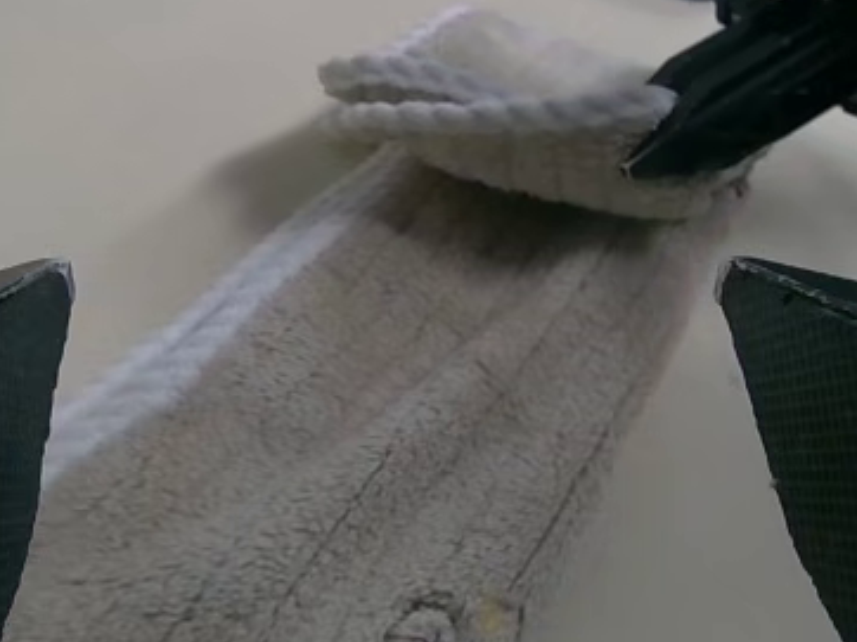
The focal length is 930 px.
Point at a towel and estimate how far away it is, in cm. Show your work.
Position in the image: (318, 503)
Opposite edges: (122, 365), (556, 586)
Size in pixels = √((556 - 122)² + (586 - 365)²) = 487 px
Real size ≈ 10.8 cm
Depth = focal length · real size / size in pixels = 930 · 10.8 / 487 = 20.6 cm
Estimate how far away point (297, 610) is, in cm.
17.1
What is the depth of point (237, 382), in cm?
21.9
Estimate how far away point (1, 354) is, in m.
0.083
